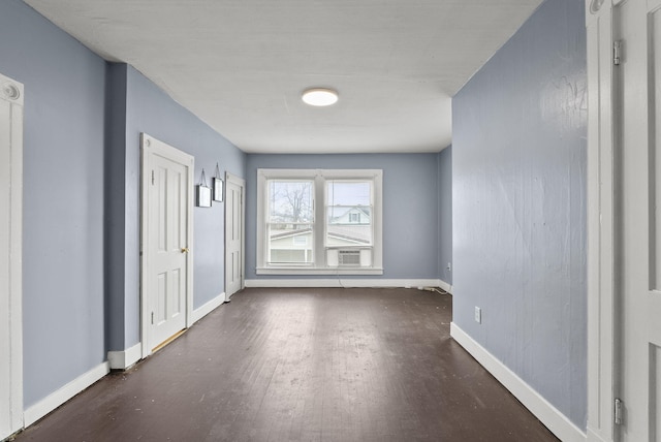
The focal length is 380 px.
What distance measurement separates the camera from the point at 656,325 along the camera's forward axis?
4.91ft

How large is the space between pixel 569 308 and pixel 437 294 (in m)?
4.40

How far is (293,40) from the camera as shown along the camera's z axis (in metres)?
2.74

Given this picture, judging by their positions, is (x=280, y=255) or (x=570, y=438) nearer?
(x=570, y=438)

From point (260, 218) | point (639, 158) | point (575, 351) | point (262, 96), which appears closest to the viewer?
point (639, 158)

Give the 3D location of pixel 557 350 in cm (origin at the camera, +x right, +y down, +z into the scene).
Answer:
(128, 73, 213)

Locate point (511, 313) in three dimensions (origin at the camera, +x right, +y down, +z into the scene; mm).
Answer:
(1282, 654, 2666)

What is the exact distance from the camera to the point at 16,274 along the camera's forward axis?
7.03 ft

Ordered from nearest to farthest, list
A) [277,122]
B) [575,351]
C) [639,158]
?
[639,158] → [575,351] → [277,122]

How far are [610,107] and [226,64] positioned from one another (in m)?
2.70

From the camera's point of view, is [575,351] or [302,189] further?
[302,189]

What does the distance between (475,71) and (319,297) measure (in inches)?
158

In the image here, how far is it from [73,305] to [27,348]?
0.44 meters

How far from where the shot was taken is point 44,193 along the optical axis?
2.41 metres

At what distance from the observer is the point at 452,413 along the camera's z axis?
2.39m

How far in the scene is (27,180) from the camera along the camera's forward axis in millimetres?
2275

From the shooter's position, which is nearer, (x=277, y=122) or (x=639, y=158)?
(x=639, y=158)

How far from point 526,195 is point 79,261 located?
3.15 metres

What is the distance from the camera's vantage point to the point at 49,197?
2.45 metres

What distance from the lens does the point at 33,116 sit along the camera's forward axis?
2.31 metres

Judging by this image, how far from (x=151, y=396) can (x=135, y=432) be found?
0.48m

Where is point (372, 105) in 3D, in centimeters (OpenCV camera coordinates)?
(47, -129, 422)

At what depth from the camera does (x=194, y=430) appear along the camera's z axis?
86.4 inches
